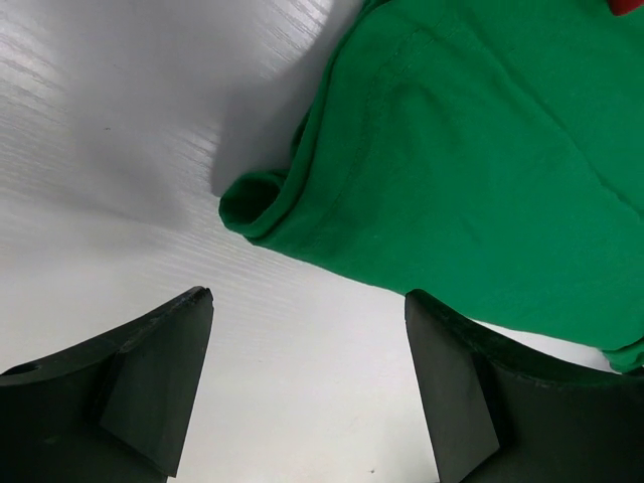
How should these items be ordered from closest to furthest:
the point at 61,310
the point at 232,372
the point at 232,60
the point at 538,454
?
1. the point at 538,454
2. the point at 232,60
3. the point at 61,310
4. the point at 232,372

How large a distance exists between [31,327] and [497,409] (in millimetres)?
186

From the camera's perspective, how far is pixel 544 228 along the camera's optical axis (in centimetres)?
23.4

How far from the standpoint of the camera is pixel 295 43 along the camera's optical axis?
0.13 metres

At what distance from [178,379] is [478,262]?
7.03 inches

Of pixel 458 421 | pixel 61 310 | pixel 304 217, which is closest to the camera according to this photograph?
pixel 458 421

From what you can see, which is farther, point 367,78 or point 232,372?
point 232,372

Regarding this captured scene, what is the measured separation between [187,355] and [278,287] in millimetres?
88

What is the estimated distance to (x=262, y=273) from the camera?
193mm

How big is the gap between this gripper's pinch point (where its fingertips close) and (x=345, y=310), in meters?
0.09

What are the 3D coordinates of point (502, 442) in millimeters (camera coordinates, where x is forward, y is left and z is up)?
(68, -31, -34)

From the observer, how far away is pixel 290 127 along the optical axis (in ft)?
0.48

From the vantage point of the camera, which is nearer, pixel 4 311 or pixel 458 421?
pixel 458 421

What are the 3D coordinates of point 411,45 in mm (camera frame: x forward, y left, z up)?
(128, -28, 66)

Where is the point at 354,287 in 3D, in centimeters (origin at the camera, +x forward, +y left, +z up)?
(22.5, -1.7, -2.3)

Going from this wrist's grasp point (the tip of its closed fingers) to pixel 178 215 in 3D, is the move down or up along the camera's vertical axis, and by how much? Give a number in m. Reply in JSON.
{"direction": "up", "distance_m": 0.029}

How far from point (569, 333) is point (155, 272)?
13.90 inches

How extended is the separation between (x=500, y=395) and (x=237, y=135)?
0.12 metres

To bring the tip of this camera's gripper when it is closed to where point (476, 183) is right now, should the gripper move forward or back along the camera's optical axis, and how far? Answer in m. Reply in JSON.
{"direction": "forward", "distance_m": 0.034}

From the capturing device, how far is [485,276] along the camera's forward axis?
243 mm

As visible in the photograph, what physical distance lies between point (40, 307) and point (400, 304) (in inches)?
7.53

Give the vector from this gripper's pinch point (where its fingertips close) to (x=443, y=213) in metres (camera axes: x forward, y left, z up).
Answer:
(0.038, -0.062, 0.032)

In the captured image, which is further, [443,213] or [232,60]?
[443,213]

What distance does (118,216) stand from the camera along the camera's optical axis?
0.15 metres

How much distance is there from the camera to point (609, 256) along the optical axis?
0.934 ft

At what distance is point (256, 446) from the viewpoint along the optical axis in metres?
0.33

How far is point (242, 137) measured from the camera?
0.467 ft
